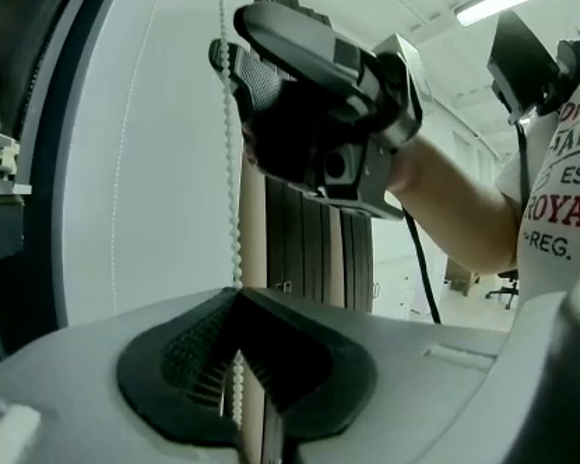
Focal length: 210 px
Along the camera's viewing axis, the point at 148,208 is 23.1 centimeters out.
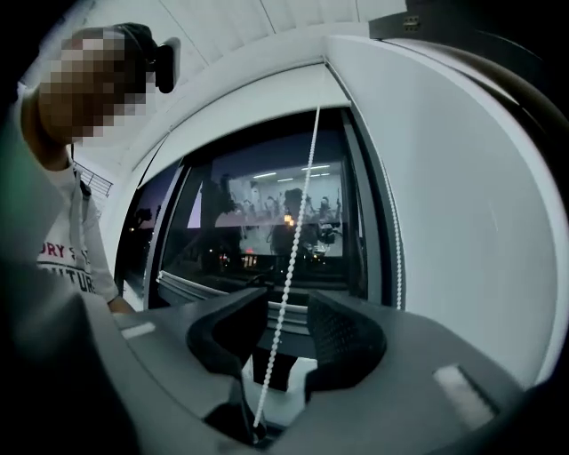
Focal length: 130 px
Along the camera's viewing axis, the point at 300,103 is 43.1 centimeters out.
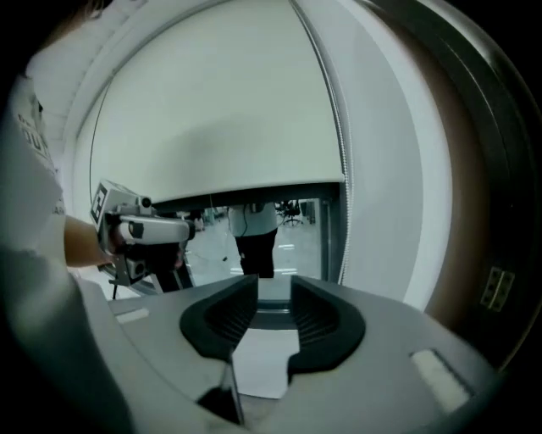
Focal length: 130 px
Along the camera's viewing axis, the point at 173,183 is 35.9 centimeters out.
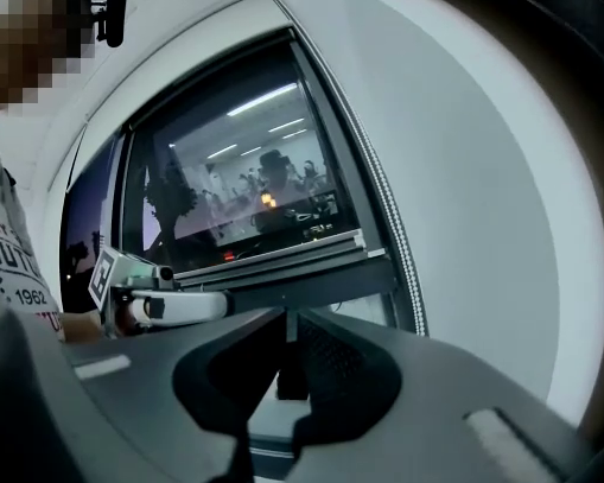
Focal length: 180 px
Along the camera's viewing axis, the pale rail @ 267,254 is 38.5 centimeters out.
